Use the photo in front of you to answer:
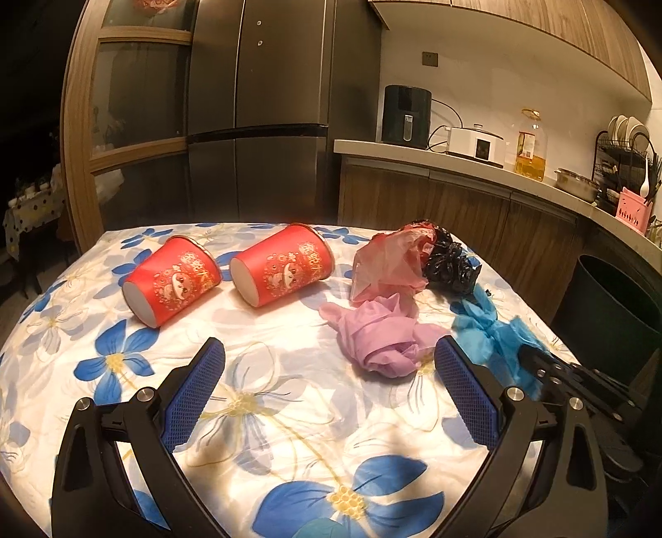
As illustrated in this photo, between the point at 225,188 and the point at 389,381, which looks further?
the point at 225,188

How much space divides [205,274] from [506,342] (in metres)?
0.28

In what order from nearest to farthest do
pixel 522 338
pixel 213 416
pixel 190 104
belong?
pixel 213 416, pixel 522 338, pixel 190 104

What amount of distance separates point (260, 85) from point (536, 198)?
1016mm

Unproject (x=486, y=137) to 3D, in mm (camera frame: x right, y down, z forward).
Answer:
(633, -536, 785)

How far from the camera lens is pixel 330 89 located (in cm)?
69.7

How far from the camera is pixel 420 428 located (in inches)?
5.41

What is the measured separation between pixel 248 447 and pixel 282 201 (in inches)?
33.43

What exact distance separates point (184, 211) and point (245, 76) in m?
0.78

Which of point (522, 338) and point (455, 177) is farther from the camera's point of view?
point (455, 177)

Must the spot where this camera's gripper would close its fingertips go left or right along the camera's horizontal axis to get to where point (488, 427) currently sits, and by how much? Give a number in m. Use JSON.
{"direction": "right", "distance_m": 0.051}

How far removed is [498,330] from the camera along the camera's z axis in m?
0.18

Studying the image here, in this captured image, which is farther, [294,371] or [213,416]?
[294,371]

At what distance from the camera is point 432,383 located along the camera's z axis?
6.61 inches

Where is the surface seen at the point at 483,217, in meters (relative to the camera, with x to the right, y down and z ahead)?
(0.518, -0.179, 0.735)

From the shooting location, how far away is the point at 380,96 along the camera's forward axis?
113.9cm

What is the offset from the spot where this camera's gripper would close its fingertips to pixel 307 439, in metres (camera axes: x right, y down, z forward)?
(-0.013, 0.067, 0.000)

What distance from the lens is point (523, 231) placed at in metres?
0.68

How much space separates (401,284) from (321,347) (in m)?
0.08

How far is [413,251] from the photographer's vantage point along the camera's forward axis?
0.20 meters

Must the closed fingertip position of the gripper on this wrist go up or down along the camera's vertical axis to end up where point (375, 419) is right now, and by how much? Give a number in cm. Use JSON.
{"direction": "down", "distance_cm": 6.2}

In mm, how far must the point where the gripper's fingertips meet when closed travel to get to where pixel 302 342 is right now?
78

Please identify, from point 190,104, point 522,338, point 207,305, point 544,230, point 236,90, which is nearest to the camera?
point 522,338

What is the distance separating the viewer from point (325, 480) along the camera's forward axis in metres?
0.11

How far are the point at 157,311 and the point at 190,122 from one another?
1.13 meters

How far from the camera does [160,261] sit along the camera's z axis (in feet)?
0.65

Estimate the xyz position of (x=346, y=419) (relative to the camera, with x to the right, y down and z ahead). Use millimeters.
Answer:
(11, 96, 145)
